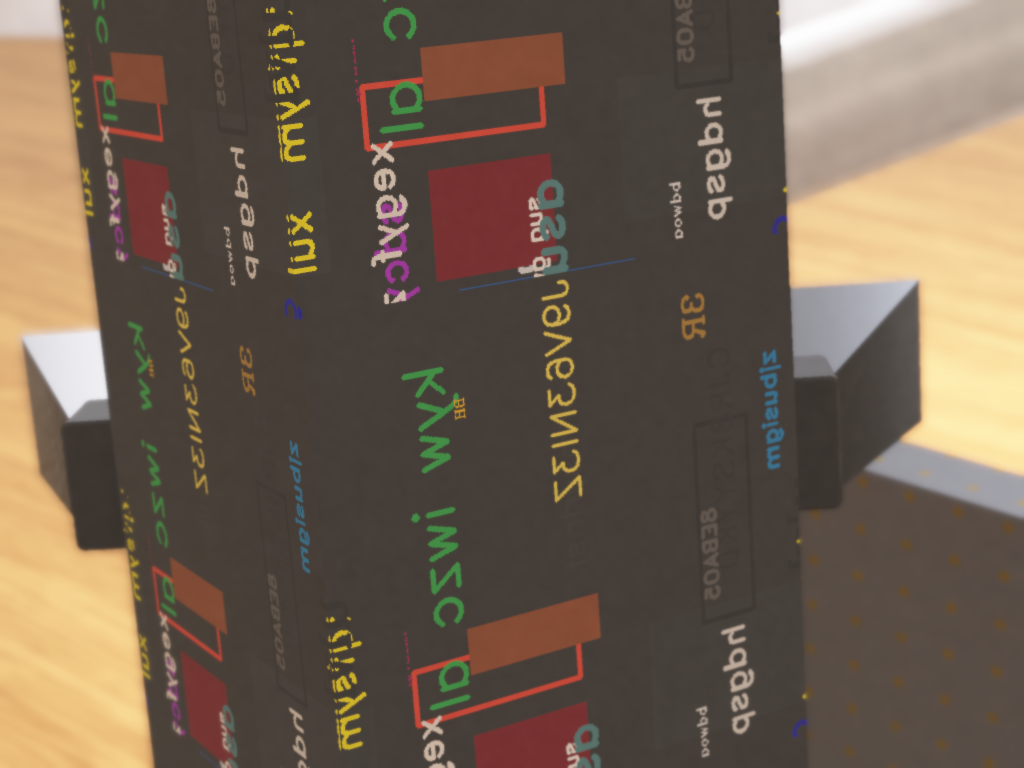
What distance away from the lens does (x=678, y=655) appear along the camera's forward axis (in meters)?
0.246

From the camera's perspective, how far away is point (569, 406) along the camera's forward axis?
231 mm

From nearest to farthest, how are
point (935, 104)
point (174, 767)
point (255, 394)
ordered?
point (255, 394)
point (174, 767)
point (935, 104)

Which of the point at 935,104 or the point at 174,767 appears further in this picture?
the point at 935,104

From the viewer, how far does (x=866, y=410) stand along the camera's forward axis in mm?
300

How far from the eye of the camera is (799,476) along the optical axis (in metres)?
0.281

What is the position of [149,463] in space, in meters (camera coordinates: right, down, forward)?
(-0.049, 0.011, 0.264)

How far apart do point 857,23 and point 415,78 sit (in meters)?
0.320

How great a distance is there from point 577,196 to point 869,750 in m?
0.300

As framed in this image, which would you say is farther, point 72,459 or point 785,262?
point 72,459

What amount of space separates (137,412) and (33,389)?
0.234ft

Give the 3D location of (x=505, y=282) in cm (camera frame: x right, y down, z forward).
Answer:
(-0.1, -1.2, 22.4)

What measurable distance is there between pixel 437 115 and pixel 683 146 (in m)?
0.034

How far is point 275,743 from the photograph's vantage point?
0.241 meters

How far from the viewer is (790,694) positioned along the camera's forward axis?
0.257m

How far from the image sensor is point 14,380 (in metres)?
2.658

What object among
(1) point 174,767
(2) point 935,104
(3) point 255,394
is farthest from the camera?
(2) point 935,104

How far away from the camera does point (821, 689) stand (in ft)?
1.624

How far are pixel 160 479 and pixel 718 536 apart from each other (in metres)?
0.075

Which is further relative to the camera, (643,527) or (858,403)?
(858,403)

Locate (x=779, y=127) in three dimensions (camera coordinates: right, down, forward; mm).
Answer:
(33, -32, 240)

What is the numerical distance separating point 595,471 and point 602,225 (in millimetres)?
30

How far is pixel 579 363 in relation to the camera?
0.231 meters
